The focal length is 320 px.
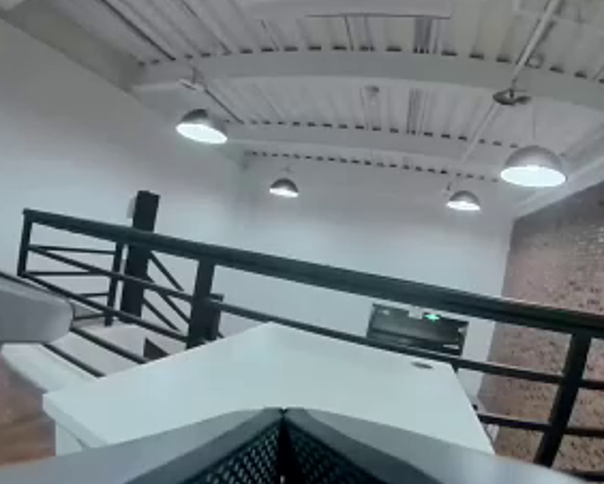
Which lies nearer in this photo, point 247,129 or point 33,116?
point 33,116

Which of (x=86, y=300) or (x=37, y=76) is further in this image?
(x=37, y=76)

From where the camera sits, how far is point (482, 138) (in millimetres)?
4288

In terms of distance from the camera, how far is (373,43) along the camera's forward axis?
2853 mm

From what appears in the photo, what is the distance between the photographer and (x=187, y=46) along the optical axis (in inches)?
130.83

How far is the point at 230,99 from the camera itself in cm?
464.7

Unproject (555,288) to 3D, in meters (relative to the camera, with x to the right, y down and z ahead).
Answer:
(3.410, 0.596, 3.719)

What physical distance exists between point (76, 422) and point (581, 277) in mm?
4571

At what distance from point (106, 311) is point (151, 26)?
10.420 feet

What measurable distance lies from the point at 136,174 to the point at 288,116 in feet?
8.303

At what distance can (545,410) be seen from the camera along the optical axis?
3.214 metres

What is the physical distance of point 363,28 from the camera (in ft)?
8.706

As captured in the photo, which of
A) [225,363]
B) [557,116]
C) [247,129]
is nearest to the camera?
[225,363]

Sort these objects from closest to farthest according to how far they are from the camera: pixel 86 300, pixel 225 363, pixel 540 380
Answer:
pixel 225 363, pixel 540 380, pixel 86 300

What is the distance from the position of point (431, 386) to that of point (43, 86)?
4114 millimetres

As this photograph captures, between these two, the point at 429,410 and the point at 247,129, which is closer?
the point at 429,410

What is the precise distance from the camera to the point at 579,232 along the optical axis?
3354 millimetres

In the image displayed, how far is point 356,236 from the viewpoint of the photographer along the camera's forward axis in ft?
21.018

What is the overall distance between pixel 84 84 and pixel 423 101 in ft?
13.482

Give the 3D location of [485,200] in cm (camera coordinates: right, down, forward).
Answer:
(358.8, -82.5, 588.6)

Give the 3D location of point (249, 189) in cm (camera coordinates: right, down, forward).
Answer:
(-116.4, -117.8, 707.1)

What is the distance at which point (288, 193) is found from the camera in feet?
19.024

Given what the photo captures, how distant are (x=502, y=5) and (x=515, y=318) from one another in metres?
2.439
